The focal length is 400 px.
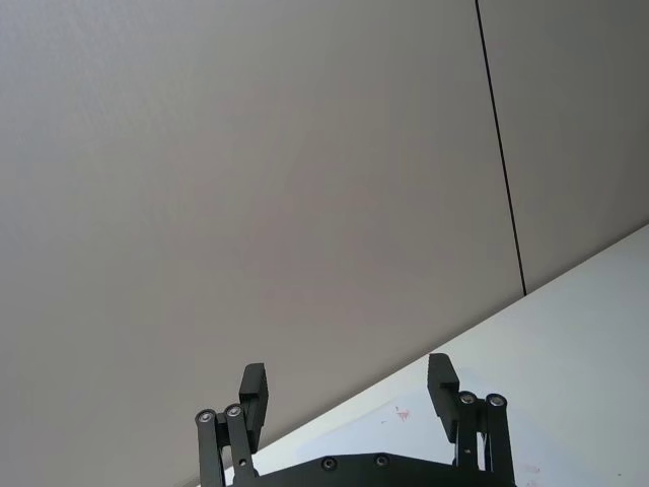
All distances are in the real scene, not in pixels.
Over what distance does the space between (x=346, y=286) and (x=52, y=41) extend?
0.35m

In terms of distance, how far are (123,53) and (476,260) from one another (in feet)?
1.51

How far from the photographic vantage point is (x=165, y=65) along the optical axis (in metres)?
0.34

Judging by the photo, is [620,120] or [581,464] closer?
[581,464]

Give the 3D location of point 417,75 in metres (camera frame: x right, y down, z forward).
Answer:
(0.106, -0.192, 0.450)

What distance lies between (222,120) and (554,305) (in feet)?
1.33

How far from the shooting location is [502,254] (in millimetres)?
554

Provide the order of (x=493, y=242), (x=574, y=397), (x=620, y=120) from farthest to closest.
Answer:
(x=620, y=120), (x=493, y=242), (x=574, y=397)

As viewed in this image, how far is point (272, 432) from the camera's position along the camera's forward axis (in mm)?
449

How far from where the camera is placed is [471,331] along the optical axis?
44.1cm

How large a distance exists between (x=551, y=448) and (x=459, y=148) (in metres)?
0.33

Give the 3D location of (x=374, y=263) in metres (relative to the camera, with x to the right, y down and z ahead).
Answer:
(0.060, 0.021, 0.469)

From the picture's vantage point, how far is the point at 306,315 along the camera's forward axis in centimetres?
44.4

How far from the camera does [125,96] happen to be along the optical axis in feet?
1.09

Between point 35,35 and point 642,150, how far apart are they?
2.704 ft

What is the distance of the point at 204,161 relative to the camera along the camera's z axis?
0.37m

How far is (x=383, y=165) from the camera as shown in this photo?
1.480 feet

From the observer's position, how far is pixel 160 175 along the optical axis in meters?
0.36

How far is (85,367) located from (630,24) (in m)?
0.83

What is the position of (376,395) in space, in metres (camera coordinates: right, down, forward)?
(0.052, 0.146, 0.388)

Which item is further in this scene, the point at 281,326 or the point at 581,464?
the point at 281,326

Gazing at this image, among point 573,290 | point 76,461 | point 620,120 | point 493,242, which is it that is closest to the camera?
point 76,461

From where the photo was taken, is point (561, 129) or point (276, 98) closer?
point (276, 98)
